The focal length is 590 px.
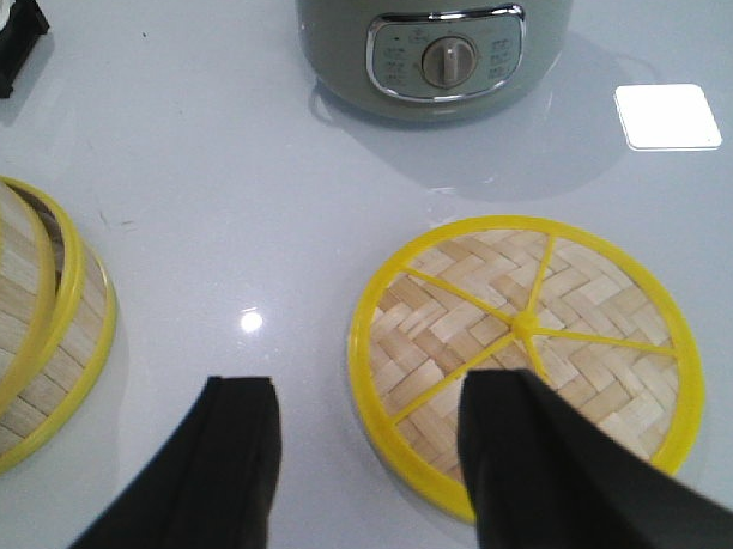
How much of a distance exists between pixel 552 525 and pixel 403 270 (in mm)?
346

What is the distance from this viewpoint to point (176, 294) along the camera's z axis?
442 mm

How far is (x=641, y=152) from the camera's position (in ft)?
1.643

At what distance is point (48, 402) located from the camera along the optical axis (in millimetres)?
370

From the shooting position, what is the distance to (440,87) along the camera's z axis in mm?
460

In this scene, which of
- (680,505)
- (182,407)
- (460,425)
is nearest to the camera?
(680,505)

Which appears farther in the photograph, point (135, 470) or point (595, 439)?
point (135, 470)

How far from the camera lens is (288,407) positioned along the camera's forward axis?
390 mm

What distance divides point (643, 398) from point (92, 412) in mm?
347

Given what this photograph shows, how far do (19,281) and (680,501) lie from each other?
343 mm

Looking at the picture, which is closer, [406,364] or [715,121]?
[406,364]

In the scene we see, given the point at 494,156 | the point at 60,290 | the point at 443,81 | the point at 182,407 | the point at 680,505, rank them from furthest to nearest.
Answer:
the point at 494,156, the point at 443,81, the point at 182,407, the point at 60,290, the point at 680,505

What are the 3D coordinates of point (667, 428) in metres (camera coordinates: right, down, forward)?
(0.175, 0.089, 0.351)

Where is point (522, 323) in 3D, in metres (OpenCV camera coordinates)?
(0.097, 0.030, 0.370)

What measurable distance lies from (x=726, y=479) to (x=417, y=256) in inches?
9.05

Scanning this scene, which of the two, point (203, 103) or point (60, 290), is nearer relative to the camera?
point (60, 290)

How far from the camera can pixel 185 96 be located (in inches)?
22.43

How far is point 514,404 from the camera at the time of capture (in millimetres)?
98

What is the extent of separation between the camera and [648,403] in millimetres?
356

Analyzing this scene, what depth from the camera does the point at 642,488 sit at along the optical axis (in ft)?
0.234

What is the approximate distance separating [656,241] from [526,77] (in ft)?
0.550

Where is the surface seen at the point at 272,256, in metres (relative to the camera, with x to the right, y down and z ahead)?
(-0.073, -0.014, 0.459)

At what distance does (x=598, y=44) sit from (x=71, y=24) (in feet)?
1.843
